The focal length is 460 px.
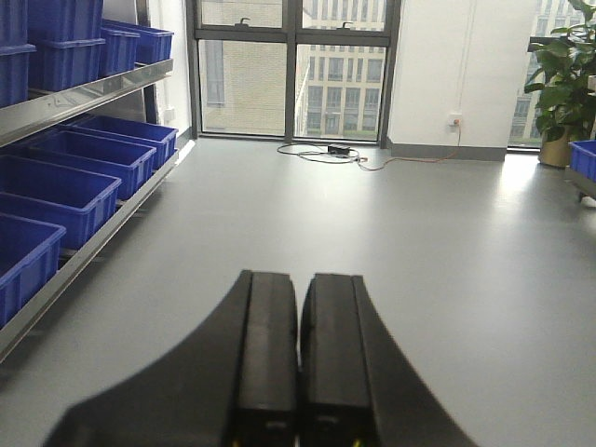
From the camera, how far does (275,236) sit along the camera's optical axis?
7.353ft

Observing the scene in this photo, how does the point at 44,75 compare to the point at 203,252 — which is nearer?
the point at 44,75

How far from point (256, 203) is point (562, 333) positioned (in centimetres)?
160.2

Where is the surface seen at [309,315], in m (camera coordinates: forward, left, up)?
(0.110, -0.005, -0.027)

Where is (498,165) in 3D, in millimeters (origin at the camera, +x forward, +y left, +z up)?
(3535, -1618, 282)

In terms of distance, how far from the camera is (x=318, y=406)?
0.084 m

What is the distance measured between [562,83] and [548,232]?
1.547 m

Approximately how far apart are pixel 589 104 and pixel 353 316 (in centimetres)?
386.8

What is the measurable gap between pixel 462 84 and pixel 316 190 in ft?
5.102

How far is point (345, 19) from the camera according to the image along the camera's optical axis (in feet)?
12.106

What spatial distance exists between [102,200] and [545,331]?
1624mm

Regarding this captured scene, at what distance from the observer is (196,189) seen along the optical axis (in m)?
2.827

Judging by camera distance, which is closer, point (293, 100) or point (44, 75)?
point (44, 75)

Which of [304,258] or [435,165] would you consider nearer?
[304,258]

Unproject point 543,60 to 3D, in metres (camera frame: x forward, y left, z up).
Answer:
(3.396, -1.881, 1.037)

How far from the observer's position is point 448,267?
2.006 metres

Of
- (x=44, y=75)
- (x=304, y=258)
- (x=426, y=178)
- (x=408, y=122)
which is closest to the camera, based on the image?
(x=44, y=75)

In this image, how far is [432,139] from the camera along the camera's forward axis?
12.016 ft

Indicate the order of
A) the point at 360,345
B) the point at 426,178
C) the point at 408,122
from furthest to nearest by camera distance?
the point at 408,122 > the point at 426,178 > the point at 360,345

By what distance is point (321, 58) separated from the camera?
380.1 cm

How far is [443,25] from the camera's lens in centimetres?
341.0

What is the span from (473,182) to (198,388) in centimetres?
332.7

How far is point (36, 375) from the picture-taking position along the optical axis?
131.8cm
